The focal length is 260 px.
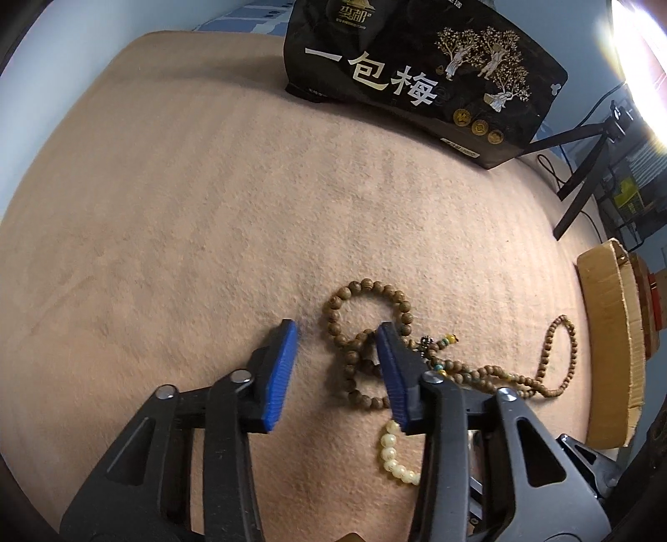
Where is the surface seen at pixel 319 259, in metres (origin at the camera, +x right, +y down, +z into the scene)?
(-0.008, -0.002, 0.135)

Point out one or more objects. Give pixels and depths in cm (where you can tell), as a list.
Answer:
- black snack bag (421, 71): 15.4 cm
- cardboard box (609, 350)

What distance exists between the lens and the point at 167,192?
0.126m

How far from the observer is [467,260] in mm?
164

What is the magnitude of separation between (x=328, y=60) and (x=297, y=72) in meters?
0.031

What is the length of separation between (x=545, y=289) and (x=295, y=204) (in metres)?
0.231

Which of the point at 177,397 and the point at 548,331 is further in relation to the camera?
the point at 548,331

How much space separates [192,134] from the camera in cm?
14.6

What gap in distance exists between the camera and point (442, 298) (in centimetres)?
14.6

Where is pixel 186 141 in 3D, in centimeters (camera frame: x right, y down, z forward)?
(-10.2, -8.4, 14.3)

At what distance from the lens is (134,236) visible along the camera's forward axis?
11.1 cm

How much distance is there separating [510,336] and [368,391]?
0.117 meters

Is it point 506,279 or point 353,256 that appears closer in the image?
point 353,256

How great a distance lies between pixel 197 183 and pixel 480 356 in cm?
20.6

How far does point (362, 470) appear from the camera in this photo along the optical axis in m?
0.097

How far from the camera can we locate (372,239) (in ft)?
0.489

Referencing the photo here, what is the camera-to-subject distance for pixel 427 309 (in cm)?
14.1

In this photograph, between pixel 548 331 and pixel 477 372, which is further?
pixel 548 331
